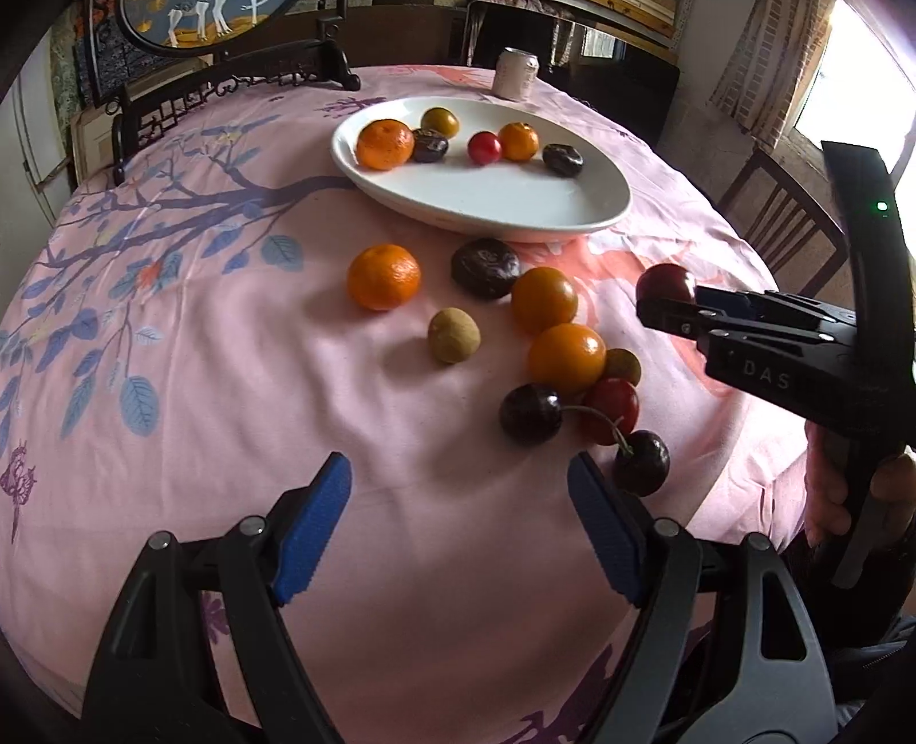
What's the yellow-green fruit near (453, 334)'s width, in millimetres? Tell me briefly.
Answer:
About 23 mm, judging by the image.
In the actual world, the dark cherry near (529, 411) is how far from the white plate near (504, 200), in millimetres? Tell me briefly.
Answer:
It's about 182 mm.
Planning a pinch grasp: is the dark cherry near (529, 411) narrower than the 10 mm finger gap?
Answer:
No
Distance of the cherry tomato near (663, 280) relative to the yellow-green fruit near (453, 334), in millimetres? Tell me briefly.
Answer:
Around 120 mm, point to point.
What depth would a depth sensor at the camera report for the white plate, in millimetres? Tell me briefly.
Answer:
The depth is 250 mm.
